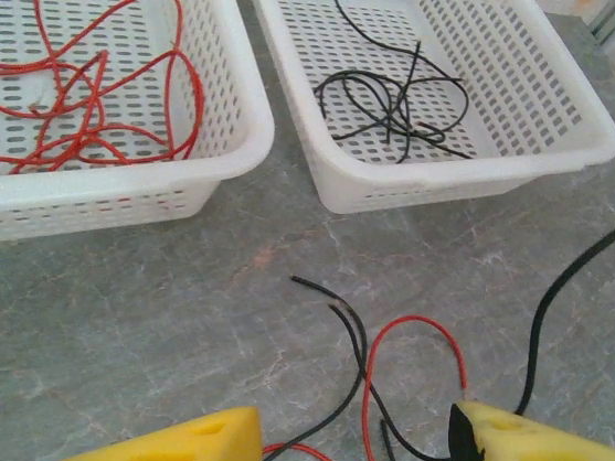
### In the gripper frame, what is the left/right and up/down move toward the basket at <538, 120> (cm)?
right 16.8 centimeters, up 1.9 centimeters

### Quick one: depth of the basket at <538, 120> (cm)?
39.6 centimeters

